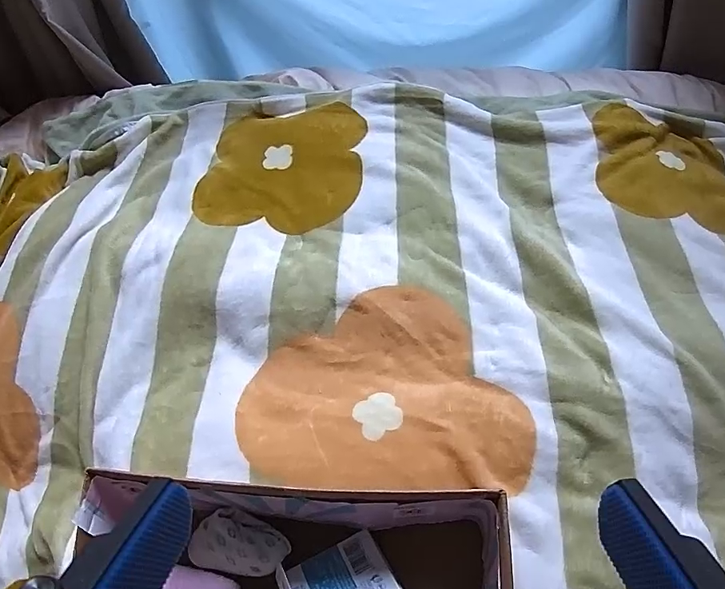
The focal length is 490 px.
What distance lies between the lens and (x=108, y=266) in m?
0.569

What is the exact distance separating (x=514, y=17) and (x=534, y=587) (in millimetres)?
1036

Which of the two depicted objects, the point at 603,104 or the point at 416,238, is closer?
the point at 416,238

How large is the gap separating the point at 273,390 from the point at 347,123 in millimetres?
418

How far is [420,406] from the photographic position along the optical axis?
1.426 ft

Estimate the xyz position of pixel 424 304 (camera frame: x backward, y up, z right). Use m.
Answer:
(-0.504, -0.011, 0.065)

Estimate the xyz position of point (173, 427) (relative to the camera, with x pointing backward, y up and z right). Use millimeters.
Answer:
(-463, -133, -197)

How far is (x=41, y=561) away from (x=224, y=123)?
689 millimetres

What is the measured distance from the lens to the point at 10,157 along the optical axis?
692 millimetres

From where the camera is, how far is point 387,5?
92.2cm

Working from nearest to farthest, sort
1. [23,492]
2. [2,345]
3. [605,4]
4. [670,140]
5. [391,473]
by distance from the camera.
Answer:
[391,473] → [23,492] → [2,345] → [670,140] → [605,4]

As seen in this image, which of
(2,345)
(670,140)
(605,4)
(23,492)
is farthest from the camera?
(605,4)

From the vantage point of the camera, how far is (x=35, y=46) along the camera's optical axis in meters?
0.783

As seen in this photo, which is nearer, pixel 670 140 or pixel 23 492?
pixel 23 492

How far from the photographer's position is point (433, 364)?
18.54 inches

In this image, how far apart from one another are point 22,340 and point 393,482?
48.1 cm

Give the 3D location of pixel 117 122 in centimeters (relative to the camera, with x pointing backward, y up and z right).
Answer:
(-75.1, 31.2, -43.5)

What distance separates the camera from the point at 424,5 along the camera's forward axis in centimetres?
91.2

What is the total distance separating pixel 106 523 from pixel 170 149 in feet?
2.006

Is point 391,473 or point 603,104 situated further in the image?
point 603,104

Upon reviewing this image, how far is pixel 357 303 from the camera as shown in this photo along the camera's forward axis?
513mm

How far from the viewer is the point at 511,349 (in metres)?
0.458

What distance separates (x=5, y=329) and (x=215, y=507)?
0.391m
